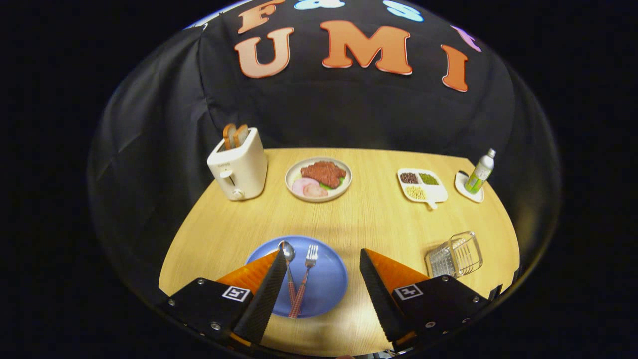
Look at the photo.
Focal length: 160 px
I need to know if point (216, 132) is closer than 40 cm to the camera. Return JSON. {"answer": false}
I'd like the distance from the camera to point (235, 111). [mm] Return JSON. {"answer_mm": 640}
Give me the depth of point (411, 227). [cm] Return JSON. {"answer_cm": 34.8}
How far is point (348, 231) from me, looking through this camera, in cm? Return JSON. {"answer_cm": 36.8}
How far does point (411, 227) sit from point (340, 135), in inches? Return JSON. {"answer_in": 20.5}
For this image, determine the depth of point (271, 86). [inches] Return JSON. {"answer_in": 21.2}
